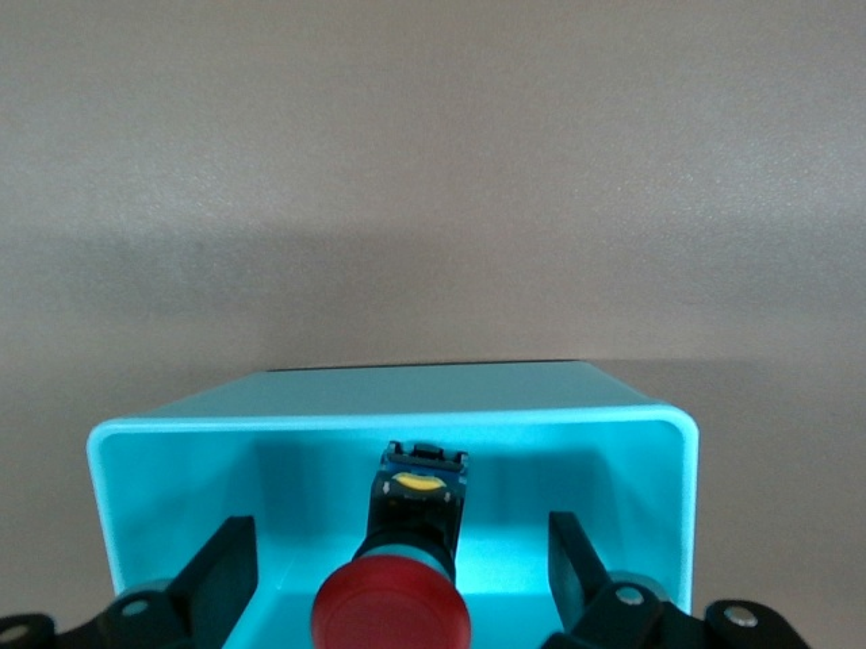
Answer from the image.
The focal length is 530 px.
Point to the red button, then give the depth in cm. column 393, row 615, 11.4cm
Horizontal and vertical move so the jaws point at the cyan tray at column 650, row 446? 6.6cm right, then 3.4cm up.
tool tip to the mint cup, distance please I don't see the mint cup anywhere in the frame.
